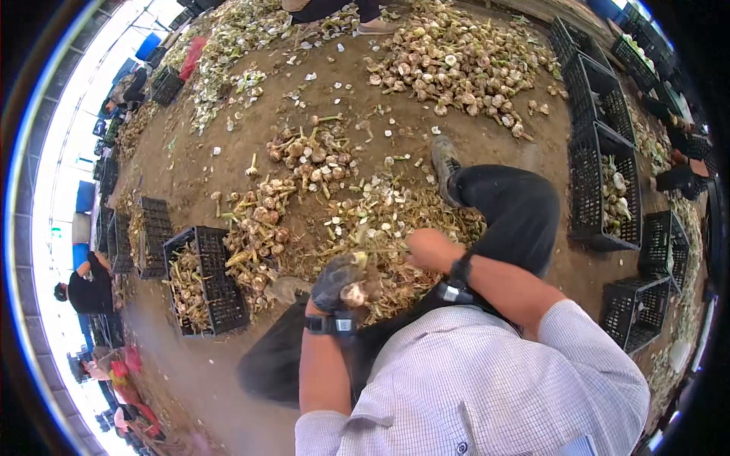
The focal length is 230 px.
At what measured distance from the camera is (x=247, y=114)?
930mm

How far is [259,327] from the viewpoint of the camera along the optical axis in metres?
0.85

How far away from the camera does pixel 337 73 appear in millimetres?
844

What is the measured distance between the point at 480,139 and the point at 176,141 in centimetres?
167.1

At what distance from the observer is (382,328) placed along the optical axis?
42.9 centimetres

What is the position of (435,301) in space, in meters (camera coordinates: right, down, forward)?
(0.131, 0.125, 0.424)

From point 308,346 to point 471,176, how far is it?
1.876 feet

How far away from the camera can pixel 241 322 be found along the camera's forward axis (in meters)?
0.83

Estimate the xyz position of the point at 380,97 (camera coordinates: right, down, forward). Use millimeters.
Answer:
(50, -562, 823)

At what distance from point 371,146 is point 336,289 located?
2.098ft

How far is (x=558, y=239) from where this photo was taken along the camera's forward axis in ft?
2.08

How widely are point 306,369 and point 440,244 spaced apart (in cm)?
33.8

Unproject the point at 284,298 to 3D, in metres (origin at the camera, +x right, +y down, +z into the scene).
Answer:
(-0.294, 0.216, 0.768)

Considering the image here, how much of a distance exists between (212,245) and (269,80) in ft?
2.74

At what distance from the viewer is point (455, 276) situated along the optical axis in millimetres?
396

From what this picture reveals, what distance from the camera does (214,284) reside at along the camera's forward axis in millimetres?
750

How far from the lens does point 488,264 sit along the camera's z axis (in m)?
0.37
